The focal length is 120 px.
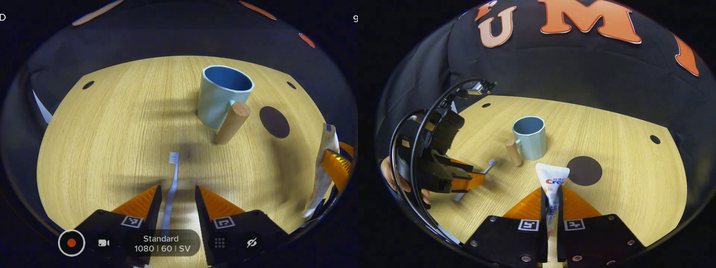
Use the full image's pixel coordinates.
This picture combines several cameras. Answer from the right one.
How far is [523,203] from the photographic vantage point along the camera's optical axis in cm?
9.7

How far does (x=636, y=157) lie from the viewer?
8.17 inches

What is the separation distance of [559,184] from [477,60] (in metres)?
0.781

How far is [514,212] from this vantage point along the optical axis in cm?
8.0

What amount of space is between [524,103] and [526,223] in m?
0.461

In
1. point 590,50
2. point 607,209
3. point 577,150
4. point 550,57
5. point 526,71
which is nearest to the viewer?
point 607,209

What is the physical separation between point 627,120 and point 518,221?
446mm

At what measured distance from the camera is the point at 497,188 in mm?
195

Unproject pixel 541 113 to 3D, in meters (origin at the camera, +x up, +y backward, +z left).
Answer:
(0.077, -0.386, -0.015)

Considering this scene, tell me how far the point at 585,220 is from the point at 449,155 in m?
0.345

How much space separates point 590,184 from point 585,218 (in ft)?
0.454

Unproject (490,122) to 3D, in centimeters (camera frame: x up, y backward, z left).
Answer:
(4.4, -37.0, 15.3)

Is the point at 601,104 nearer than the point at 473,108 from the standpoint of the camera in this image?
Yes

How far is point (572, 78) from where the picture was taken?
0.387m

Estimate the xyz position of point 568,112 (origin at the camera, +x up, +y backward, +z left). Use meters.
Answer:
(0.080, -0.378, -0.104)

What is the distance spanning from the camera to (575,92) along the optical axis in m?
0.414

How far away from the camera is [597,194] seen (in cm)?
16.1

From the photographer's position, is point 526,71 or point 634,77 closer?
point 634,77

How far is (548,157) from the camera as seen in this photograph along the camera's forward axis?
9.48 inches

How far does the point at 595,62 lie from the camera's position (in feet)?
1.025

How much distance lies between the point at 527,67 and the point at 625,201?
1.942ft

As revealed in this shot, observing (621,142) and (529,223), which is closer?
(529,223)

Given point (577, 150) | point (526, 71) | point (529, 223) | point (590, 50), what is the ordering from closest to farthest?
point (529, 223) < point (577, 150) < point (590, 50) < point (526, 71)
